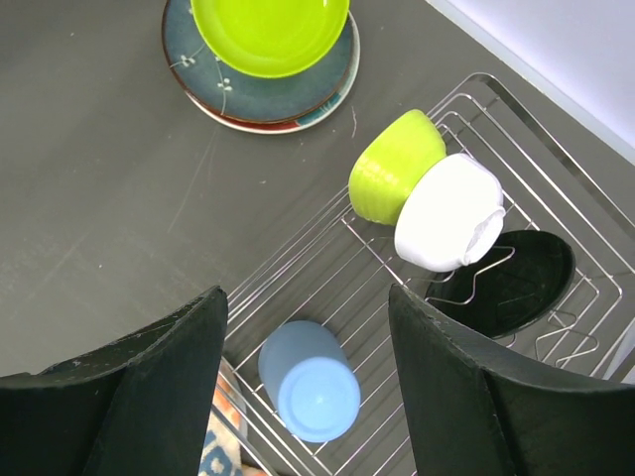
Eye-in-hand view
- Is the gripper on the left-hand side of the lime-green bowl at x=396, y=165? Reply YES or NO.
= YES
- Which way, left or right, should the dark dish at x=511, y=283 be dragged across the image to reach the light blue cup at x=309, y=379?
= left
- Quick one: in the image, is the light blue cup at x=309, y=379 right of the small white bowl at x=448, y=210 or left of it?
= left
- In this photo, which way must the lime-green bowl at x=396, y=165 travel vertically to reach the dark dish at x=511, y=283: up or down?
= down
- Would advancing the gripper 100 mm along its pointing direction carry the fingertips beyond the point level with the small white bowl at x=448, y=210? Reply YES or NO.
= NO
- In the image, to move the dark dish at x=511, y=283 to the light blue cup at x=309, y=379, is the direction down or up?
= down
